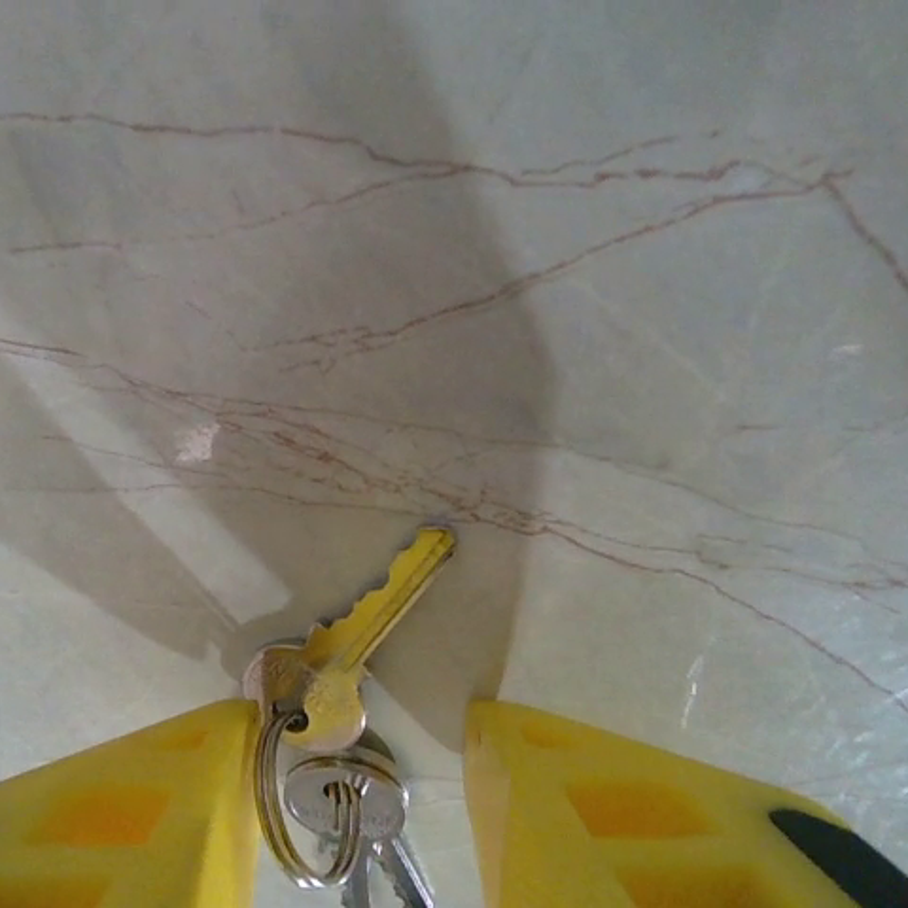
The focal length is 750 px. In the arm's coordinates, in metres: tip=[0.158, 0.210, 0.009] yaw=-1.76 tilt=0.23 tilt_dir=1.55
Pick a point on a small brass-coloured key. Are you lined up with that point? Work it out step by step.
Small brass-coloured key: at (375, 615)
Spot straight below the gripper: (362, 736)
Error right in the image: about 0.001 m
Error up in the image: about 0.020 m
Image right, in the arm's axes = (cos(yaw), sin(yaw)) = (cos(-1.76), sin(-1.76)) = (-0.188, -0.982)
Image up, in the arm's axes = (-sin(yaw), cos(yaw)) = (0.982, -0.188)
Move = error right * image right + error up * image up = 0.001 * (-0.188, -0.982) + 0.020 * (0.982, -0.188) = (0.019, -0.005) m
Goal = tip + move = (0.158, 0.210) + (0.019, -0.005) = (0.177, 0.205) m
Distance to move = sqrt(0.019^2 + (-0.005)^2) = 0.01965 m
Lined up (within 0.02 m)? 0.01965 < 0.02, so yes
